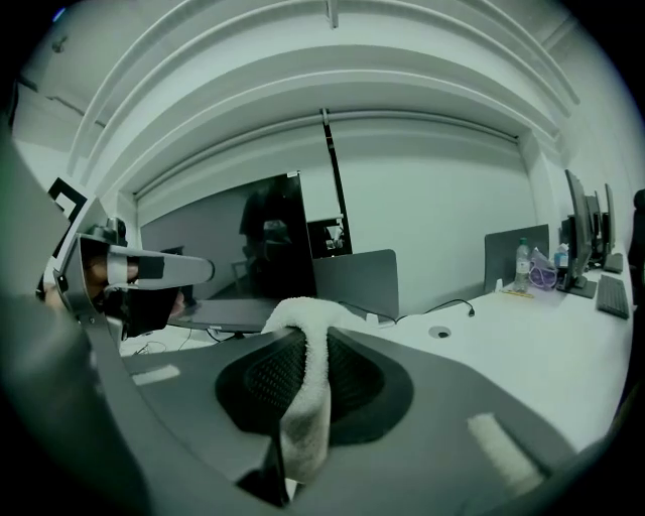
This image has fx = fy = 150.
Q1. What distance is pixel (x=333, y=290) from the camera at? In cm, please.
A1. 41.8

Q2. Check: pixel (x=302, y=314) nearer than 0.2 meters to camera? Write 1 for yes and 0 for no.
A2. 1

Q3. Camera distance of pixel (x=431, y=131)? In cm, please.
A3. 54.4

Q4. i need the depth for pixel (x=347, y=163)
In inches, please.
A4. 24.0

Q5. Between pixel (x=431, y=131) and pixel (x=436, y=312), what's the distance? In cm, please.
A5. 85.4

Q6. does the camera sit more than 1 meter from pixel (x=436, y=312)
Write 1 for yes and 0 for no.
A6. 0

